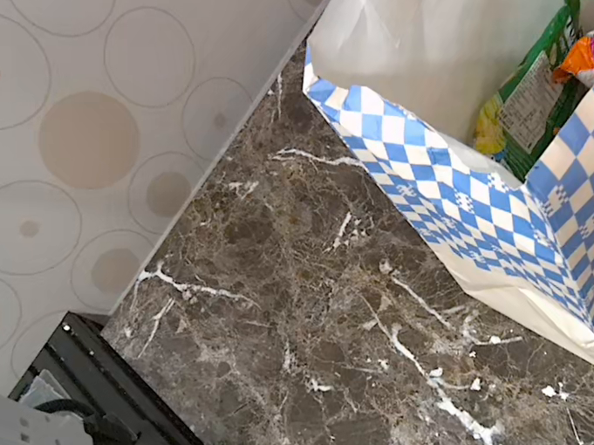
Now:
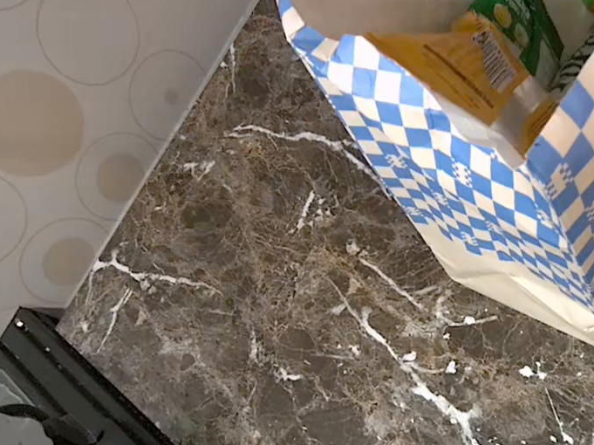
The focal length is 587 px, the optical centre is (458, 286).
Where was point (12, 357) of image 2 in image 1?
[58, 358]
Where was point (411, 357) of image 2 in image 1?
[437, 373]
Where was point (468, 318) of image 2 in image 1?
[494, 337]
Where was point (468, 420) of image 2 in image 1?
[491, 435]
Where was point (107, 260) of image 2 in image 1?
[152, 271]
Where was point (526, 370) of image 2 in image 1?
[548, 390]
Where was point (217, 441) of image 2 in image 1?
out of view
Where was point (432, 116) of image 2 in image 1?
moved
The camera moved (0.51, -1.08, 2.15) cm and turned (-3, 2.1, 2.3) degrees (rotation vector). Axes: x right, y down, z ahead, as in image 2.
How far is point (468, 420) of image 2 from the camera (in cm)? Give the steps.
Match in image 1: (491, 435)
Lens distortion: small, but non-square pixels can throw off triangulation
Depth ≈ 46.0 cm
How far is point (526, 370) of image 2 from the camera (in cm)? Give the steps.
Match in image 1: (548, 390)
Lens distortion: small, but non-square pixels can throw off triangulation
Depth ≈ 45.6 cm
